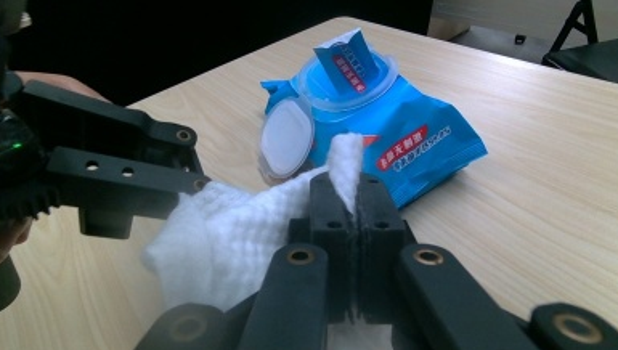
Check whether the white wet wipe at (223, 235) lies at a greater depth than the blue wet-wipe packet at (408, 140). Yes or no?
no

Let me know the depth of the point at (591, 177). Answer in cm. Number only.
27.3

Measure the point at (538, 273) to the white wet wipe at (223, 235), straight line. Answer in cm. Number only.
21.8

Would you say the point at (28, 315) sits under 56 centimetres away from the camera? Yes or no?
yes

